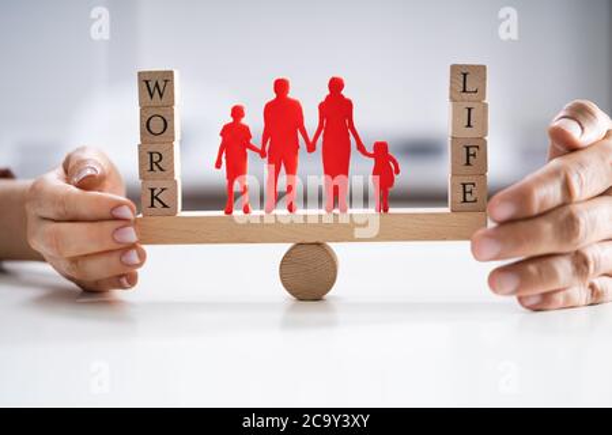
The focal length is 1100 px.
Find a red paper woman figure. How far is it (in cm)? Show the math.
Pixel: (336, 143)
Opposite edges: (336, 78), (340, 211)
Size in pixels = √((340 − 336)² + (211 − 78)²) = 133 px
Physical size ≈ 8.2 cm
Distance = focal length × physical size ÷ size in pixels = 1100 × 8.2 ÷ 133 = 67.8 cm
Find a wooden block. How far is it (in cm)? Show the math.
Pixel: (310, 230)
Opposite edges: (136, 230), (484, 224)
Size in pixels = √((484 − 136)² + (230 − 224)²) = 348 px
Physical size ≈ 21.2 cm
Distance = focal length × physical size ÷ size in pixels = 1100 × 21.2 ÷ 348 = 67.0 cm
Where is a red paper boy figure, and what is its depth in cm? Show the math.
Pixel: (235, 157)
Opposite edges: (233, 211), (235, 106)
Size in pixels = √((235 − 233)² + (211 − 106)²) = 105 px
Physical size ≈ 6.4 cm
Distance = focal length × physical size ÷ size in pixels = 1100 × 6.4 ÷ 105 = 67.0 cm
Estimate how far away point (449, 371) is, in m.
0.53
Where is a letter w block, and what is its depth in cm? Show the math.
Pixel: (158, 89)
Opposite edges: (139, 93), (177, 83)
Size in pixels = √((177 − 139)² + (93 − 83)²) = 39 px
Physical size ≈ 2.4 cm
Distance = focal length × physical size ÷ size in pixels = 1100 × 2.4 ÷ 39 = 67.7 cm
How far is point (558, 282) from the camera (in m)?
0.62
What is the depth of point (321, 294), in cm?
67.1
